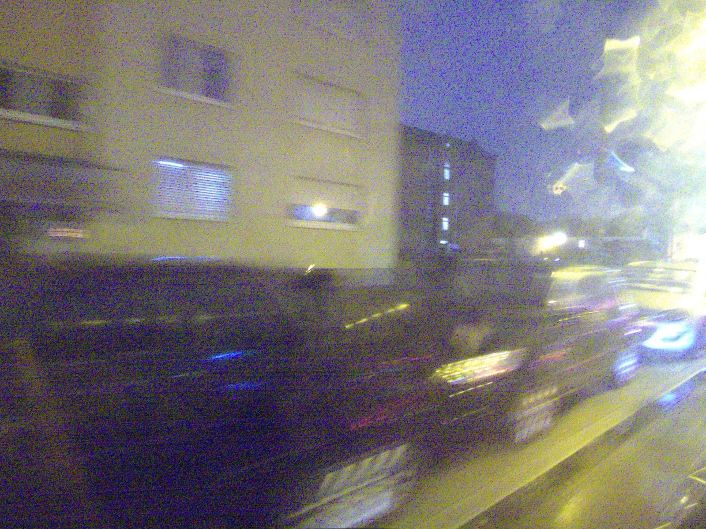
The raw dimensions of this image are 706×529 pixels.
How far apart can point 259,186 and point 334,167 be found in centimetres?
249

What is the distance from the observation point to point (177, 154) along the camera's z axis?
403 inches

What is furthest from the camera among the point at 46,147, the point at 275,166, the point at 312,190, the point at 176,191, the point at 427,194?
the point at 427,194

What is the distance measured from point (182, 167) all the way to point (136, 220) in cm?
164

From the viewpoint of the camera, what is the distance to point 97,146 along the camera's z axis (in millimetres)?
9264

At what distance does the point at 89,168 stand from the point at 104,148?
1338mm

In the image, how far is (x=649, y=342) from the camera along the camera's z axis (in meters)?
6.78

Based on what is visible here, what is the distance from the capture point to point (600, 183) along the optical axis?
17882 mm

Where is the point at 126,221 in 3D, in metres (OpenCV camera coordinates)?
(-5.01, -0.91, 9.68)

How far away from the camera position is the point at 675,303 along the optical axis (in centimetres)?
676

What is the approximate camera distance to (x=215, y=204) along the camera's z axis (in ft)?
36.0

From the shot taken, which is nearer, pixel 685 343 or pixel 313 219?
pixel 685 343

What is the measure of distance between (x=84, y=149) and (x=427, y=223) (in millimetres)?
59528

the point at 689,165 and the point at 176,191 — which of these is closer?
the point at 176,191

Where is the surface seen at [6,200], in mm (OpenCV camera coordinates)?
(-7093, -1266, 8913)

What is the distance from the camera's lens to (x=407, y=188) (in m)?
63.7

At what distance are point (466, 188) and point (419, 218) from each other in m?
11.5

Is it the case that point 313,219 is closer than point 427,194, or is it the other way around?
point 313,219

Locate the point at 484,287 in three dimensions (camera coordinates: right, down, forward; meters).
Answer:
(1.69, 0.28, 5.65)

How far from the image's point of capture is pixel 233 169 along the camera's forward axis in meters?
11.1

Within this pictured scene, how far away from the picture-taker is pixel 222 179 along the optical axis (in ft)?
36.2

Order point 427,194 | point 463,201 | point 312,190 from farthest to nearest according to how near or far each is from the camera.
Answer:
point 463,201 > point 427,194 > point 312,190

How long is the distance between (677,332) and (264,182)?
9296 mm
